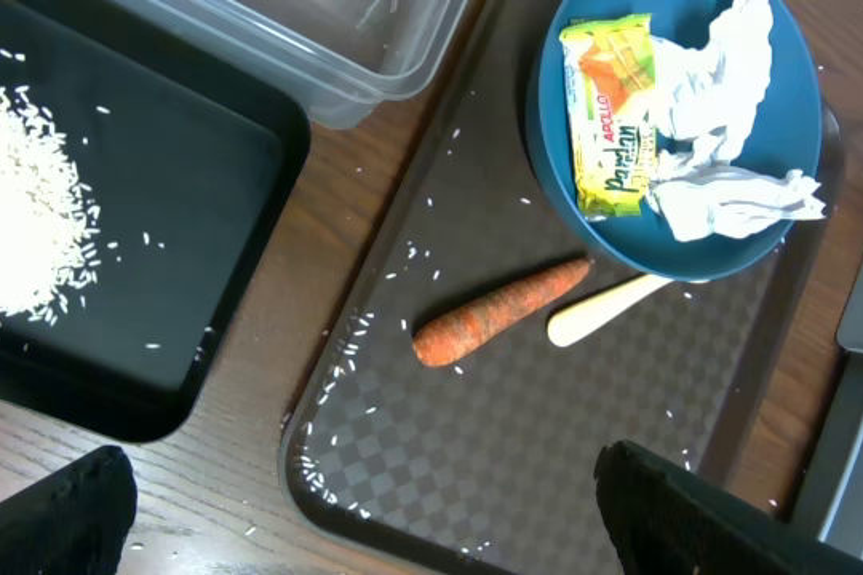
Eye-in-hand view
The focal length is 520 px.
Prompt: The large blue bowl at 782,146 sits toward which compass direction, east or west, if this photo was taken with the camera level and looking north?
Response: East

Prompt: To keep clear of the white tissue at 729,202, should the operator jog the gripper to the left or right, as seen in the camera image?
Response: Left

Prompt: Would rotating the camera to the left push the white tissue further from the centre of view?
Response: Yes

